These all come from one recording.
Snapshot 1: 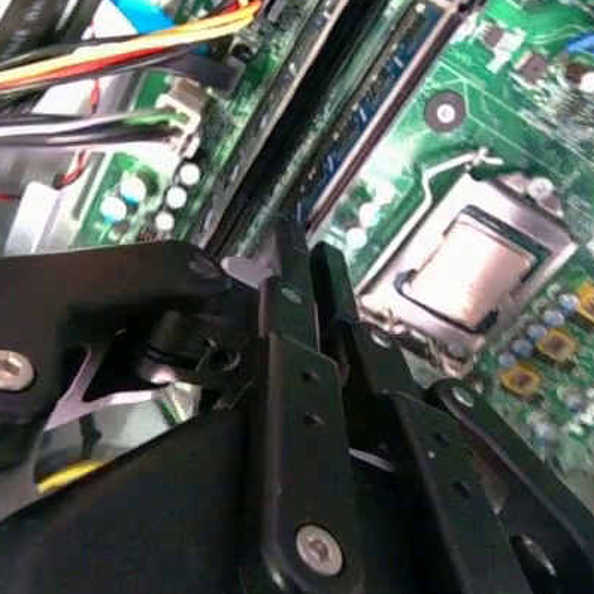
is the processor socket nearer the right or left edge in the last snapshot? right
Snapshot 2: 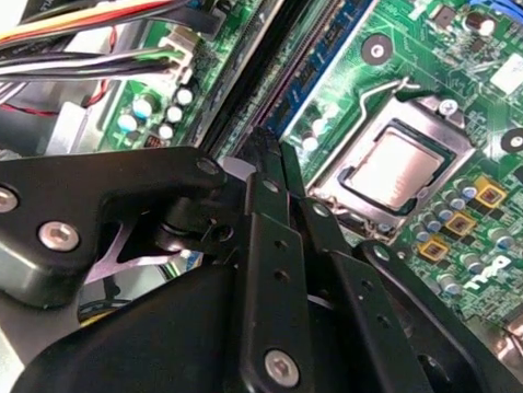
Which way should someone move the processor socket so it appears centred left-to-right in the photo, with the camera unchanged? left
